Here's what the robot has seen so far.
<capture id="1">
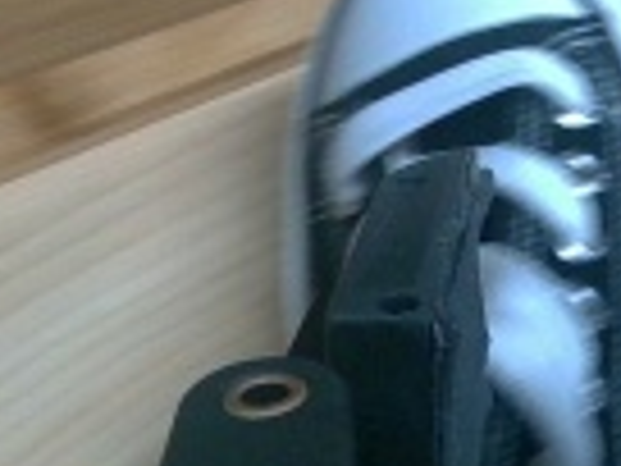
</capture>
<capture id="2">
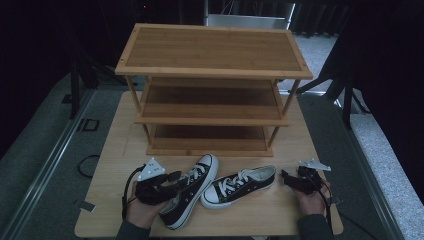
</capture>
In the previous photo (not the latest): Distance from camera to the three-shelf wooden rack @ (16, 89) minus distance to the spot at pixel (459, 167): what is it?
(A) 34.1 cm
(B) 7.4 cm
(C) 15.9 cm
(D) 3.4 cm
C
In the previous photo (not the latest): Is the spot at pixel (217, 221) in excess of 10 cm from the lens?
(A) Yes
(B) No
A
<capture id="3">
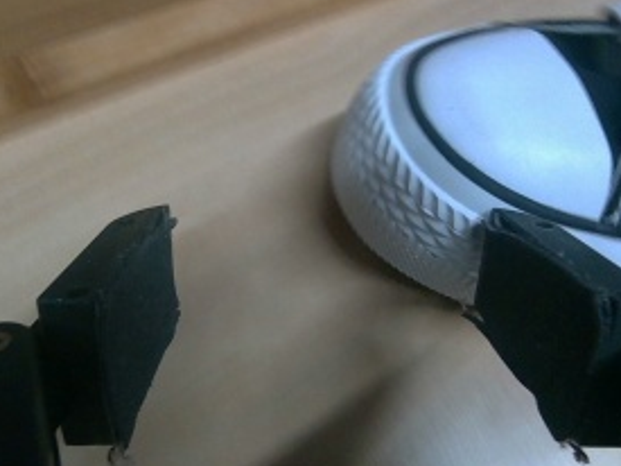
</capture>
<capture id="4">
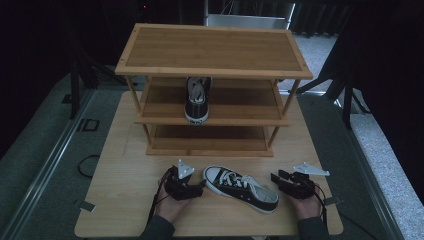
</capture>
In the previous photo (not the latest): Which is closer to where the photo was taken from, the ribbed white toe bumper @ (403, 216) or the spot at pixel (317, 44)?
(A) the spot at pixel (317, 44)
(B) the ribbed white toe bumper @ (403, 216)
B
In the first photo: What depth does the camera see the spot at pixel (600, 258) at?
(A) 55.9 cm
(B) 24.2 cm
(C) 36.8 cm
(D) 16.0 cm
D
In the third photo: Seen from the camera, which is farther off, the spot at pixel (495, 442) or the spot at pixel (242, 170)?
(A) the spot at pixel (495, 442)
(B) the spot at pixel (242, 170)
B
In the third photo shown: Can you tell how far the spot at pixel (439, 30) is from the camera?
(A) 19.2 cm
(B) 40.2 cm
A
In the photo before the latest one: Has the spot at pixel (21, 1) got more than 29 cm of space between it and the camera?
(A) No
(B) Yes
A
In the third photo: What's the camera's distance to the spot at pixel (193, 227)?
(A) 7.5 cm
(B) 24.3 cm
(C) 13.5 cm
C
